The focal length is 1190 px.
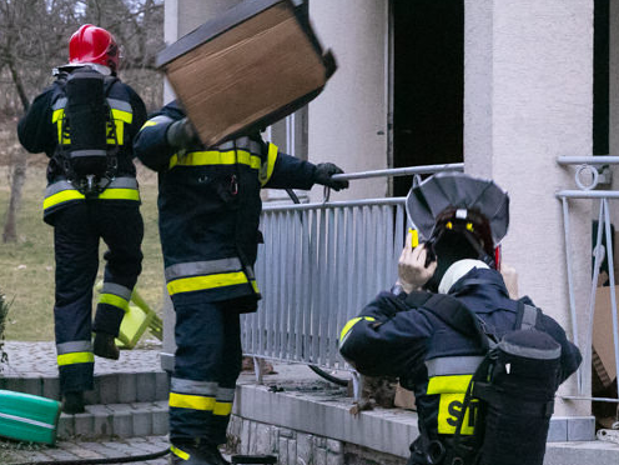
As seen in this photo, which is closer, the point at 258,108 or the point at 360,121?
the point at 258,108

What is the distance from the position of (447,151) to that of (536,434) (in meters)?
5.52

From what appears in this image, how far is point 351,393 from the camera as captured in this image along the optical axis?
6809 millimetres

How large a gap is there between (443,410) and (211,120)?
1773 mm

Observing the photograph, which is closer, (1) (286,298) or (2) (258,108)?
(2) (258,108)

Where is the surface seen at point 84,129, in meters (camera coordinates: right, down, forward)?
(-1.33, -0.61, 7.00)

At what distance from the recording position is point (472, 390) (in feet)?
13.3

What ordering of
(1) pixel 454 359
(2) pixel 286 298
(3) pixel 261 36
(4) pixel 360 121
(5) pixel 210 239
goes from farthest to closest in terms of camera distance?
(4) pixel 360 121
(2) pixel 286 298
(5) pixel 210 239
(3) pixel 261 36
(1) pixel 454 359

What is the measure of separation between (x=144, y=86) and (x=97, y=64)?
25.2 metres

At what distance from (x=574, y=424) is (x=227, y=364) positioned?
184 cm

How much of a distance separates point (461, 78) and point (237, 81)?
4351 mm

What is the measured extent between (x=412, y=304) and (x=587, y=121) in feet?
5.63

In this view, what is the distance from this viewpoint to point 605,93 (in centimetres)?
777

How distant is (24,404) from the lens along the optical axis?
739 cm

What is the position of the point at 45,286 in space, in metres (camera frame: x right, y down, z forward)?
(-5.03, 1.03, 22.45)

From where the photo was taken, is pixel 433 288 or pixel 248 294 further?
pixel 248 294

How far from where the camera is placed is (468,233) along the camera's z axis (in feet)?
14.2

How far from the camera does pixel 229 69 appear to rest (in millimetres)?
5079

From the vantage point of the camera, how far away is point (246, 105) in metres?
5.20

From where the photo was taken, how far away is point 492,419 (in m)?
3.93

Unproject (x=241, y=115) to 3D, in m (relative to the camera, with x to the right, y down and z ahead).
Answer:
(-0.30, -0.51, 5.23)

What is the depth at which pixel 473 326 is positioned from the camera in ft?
13.5

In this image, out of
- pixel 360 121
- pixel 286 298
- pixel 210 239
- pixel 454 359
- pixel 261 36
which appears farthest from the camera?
pixel 360 121
